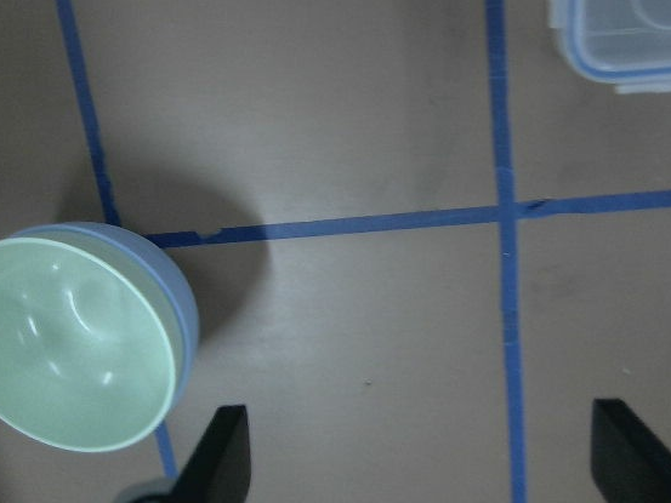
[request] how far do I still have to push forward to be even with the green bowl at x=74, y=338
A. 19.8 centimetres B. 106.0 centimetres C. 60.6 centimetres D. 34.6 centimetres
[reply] A
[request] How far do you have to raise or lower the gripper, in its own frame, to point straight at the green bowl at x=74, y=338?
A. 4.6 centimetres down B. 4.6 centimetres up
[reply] A
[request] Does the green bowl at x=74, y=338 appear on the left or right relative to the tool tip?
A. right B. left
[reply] B
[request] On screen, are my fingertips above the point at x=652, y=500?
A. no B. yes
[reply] B
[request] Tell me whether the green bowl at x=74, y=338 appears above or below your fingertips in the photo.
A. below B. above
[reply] B
